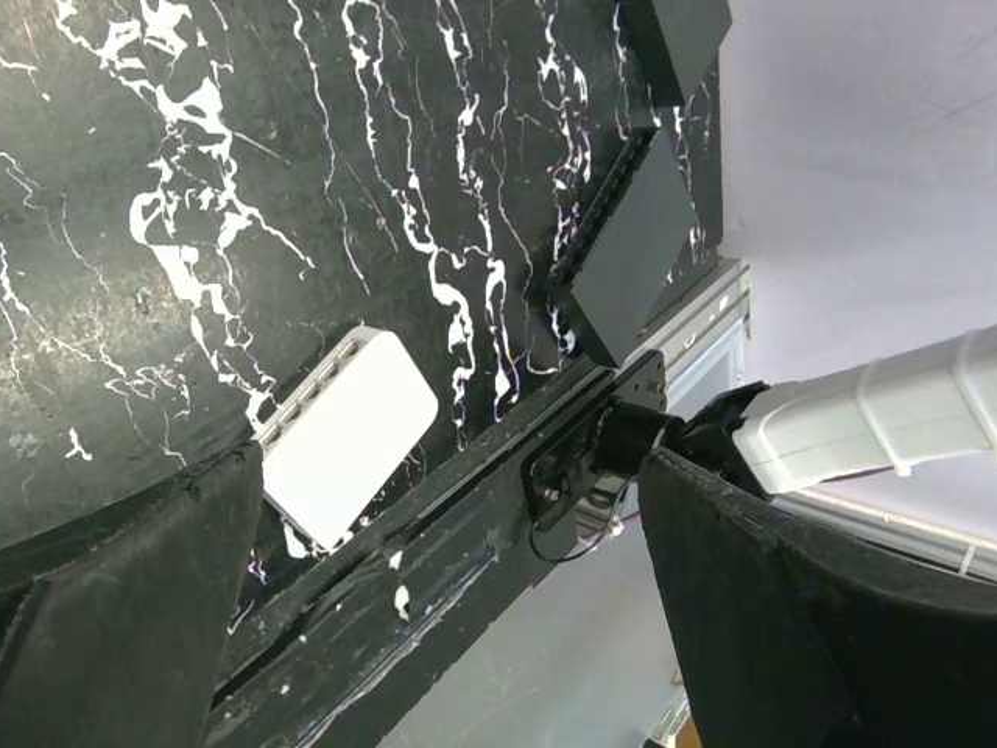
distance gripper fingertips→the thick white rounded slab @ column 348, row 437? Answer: about 207 mm
